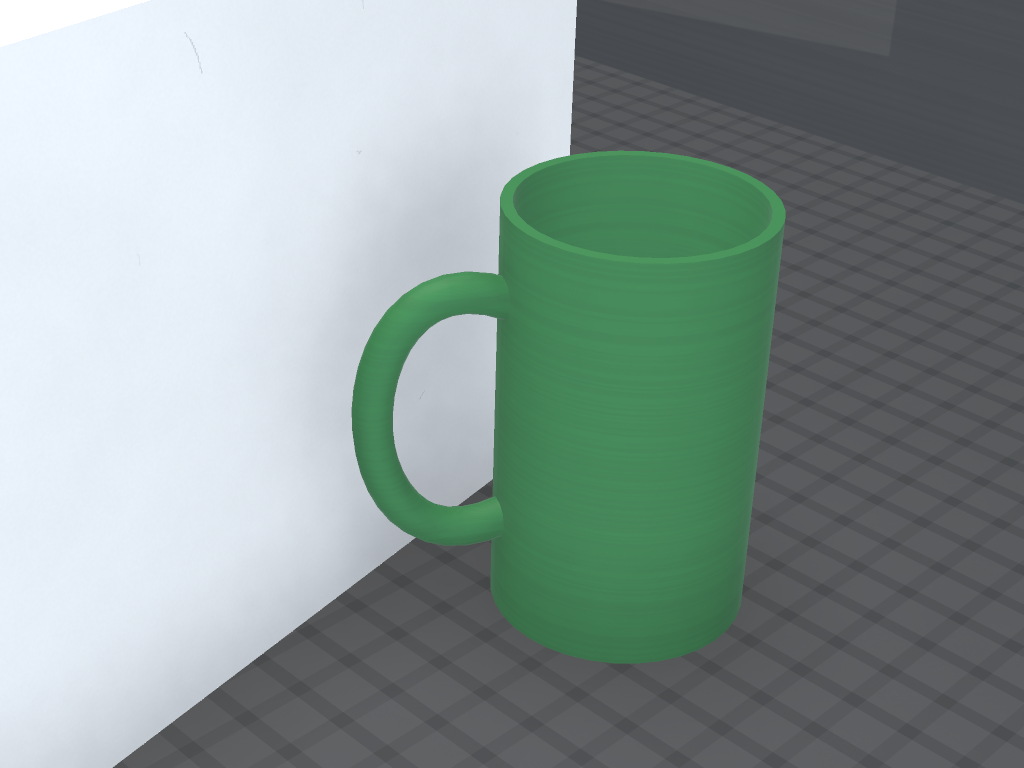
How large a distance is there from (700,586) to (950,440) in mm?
141

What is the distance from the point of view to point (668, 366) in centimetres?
38.0

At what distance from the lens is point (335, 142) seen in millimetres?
383

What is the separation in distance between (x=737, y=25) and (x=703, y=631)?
0.470 meters

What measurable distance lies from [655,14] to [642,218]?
455mm

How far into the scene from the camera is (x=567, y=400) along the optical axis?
0.389 metres

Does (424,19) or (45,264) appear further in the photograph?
(424,19)

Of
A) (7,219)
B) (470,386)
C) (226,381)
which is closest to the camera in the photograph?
(7,219)

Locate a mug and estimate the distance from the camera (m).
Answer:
(605,400), 0.385 m

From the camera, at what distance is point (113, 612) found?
0.367 metres

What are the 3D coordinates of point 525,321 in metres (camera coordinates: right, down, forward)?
(0.003, -0.014, 0.389)

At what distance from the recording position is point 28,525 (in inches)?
13.26

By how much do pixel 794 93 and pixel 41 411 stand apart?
554mm

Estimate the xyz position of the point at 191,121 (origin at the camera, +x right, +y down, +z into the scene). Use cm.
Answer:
(-6.5, -5.3, 34.2)

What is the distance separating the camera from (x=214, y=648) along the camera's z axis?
0.402 meters

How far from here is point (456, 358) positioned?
45.6 cm

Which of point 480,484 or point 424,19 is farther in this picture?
point 480,484

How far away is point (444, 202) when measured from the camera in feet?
1.406
